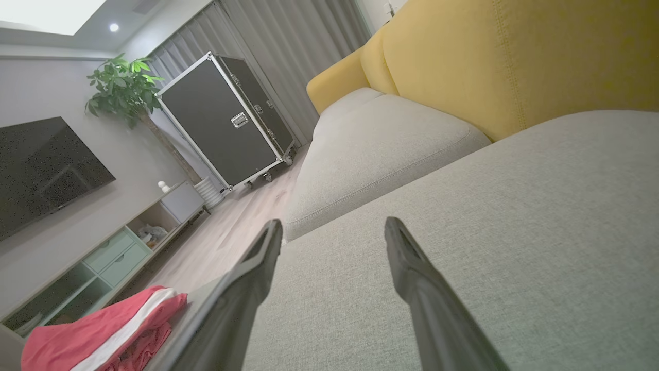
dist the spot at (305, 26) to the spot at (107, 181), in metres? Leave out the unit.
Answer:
2.717
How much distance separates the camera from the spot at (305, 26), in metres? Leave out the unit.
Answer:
3.016
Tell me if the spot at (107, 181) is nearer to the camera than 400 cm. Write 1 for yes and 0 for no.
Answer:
1
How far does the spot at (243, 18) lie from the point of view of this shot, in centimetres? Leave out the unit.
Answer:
300.3
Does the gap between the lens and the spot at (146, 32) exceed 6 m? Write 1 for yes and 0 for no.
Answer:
0
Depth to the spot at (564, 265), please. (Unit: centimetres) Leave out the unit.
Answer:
19.6
